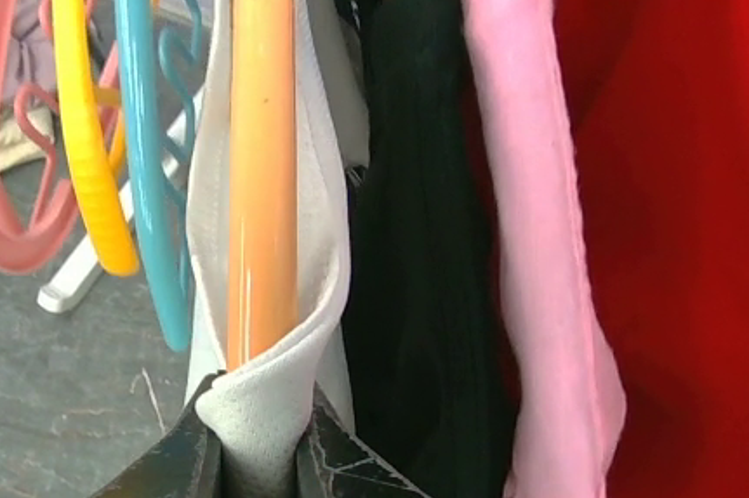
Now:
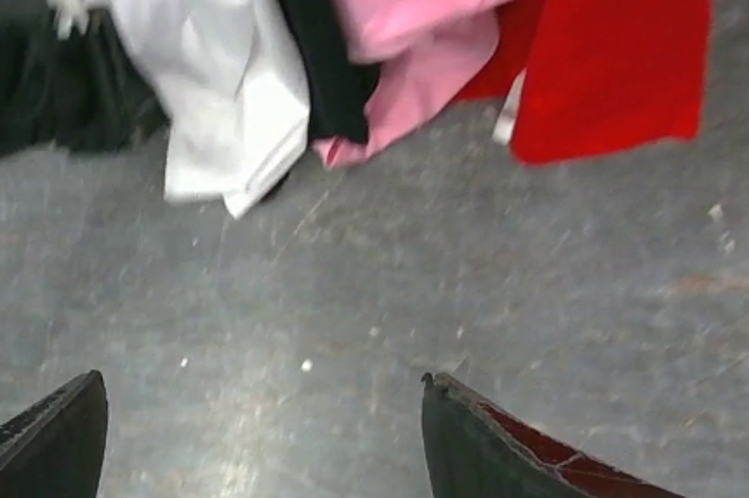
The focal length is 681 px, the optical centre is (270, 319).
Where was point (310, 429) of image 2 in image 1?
out of view
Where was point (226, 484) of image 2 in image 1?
out of view
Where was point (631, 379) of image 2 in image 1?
out of view
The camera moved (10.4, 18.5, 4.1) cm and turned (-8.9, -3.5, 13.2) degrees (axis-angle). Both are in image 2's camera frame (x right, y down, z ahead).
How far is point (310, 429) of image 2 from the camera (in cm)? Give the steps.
In image 1: out of view, so can't triangulate
Estimated depth ≈ 49.2 cm
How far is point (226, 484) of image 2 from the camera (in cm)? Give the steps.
In image 1: out of view, so can't triangulate
Estimated depth ≈ 50.4 cm
